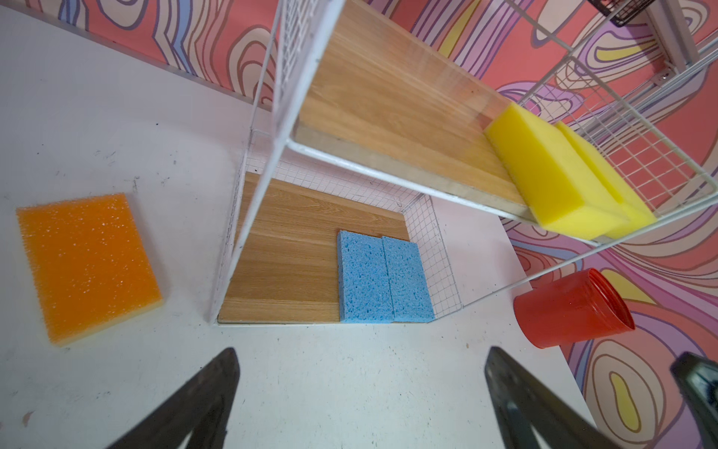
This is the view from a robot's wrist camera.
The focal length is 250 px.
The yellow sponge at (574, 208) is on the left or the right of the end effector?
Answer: right
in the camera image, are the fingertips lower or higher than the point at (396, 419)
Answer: higher
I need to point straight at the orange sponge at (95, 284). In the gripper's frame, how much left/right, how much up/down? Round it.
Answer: left: 22 centimeters; down: 5 centimeters
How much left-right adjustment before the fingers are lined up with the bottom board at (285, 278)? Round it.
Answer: left: 9 centimeters
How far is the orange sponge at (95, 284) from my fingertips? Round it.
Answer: 25 centimeters
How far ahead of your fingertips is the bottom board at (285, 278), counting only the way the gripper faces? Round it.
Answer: 18 centimeters
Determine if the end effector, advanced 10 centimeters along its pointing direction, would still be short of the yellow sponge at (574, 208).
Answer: no
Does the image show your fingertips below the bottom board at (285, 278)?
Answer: yes
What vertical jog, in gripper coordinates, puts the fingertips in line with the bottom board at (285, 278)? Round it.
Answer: down: 11 centimeters
